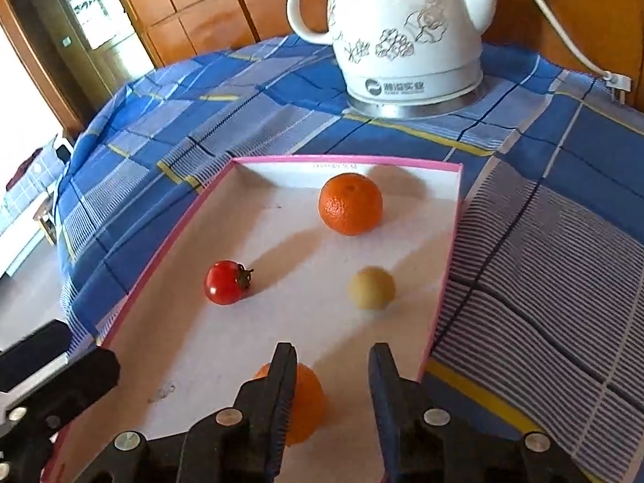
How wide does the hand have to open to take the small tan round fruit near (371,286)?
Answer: 24 mm
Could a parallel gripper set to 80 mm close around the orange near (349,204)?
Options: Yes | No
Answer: Yes
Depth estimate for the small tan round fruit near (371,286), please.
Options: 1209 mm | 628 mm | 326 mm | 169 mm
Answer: 169 mm
